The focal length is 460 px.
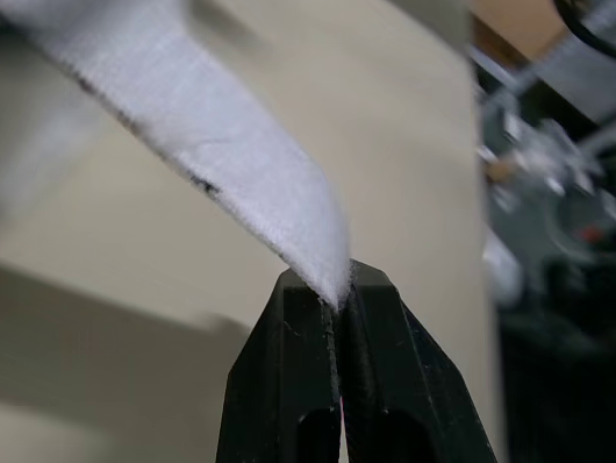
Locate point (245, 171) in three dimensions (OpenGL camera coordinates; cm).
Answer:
(-0.8, 0.8, -6.2)

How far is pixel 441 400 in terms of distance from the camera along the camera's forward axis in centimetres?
6.3

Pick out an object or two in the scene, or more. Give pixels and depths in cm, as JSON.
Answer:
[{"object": "white strap", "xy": [226, 147], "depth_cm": 6.1}]

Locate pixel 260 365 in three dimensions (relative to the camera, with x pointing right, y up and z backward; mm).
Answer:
(-7, -20, -66)

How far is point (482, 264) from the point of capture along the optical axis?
0.606 feet

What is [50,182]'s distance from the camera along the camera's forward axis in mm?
105

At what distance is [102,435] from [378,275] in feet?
0.206

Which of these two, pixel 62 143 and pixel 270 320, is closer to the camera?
pixel 270 320

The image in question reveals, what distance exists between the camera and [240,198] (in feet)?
0.198

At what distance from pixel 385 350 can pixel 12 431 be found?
0.232 ft

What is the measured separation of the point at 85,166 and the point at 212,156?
6.8 cm

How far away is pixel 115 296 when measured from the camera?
0.335ft

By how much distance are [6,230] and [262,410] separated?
0.072 metres

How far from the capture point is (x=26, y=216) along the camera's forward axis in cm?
9.8

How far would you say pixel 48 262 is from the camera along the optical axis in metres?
0.097

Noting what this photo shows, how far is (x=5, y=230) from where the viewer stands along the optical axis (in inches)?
3.72

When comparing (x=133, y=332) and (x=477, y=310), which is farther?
(x=477, y=310)
